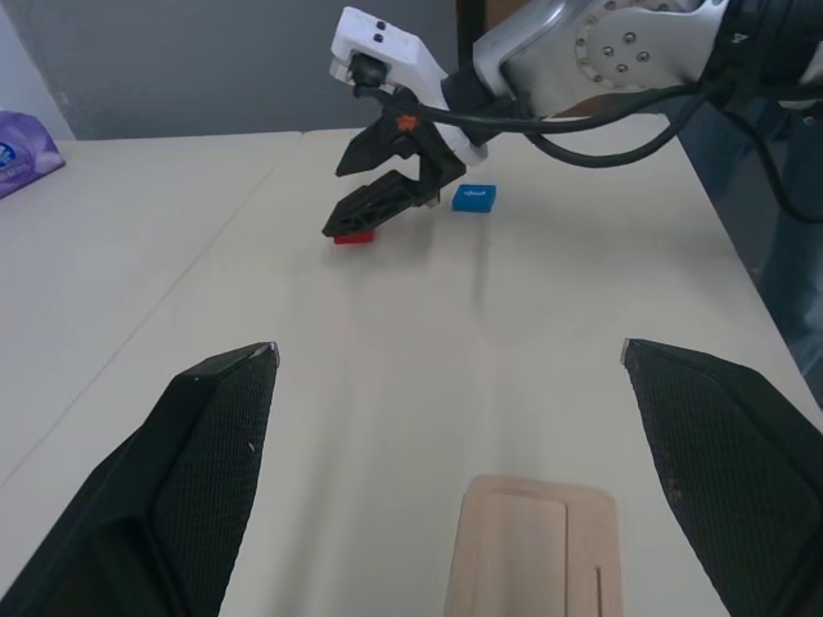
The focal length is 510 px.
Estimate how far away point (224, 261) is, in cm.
41.1
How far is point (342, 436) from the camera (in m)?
0.264
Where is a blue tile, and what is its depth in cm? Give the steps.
Pixel: (475, 198)
Opposite edges: (453, 197), (494, 199)
Apparent span = sqrt((494 - 453)^2 + (199 - 197)^2) = 41 px
Real span: about 3.3 cm
Distance = focal length * real span / apparent span = 510 * 3.3 / 41 = 41.0 cm
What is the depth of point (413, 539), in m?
0.217
